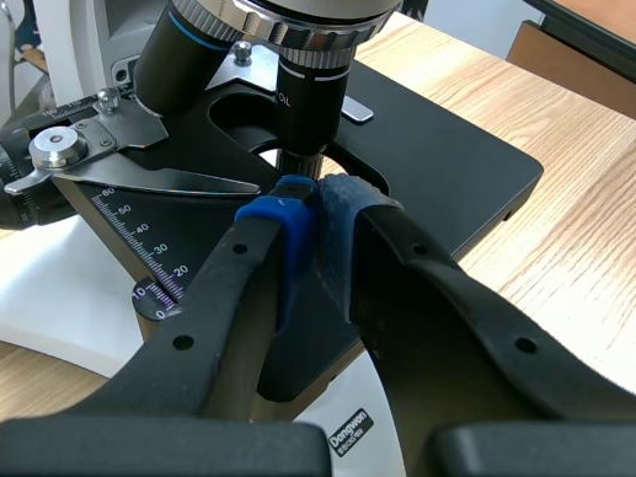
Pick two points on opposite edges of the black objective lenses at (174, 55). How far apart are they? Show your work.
Physical size ≈ 2.1 cm
Edges: (149, 39), (210, 78)
Size in pixels = √((210 - 149)² + (78 - 39)²) = 72 px
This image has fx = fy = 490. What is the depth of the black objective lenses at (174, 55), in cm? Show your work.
Depth = focal length · physical size / size in pixels = 490 · 2.1 / 72 = 14.3 cm
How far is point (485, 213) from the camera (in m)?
0.157
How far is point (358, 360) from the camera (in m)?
0.249
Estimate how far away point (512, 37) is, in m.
1.743
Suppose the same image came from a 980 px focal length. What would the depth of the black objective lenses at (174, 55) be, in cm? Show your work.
Depth = focal length · physical size / size in pixels = 980 · 2.1 / 72 = 28.6 cm
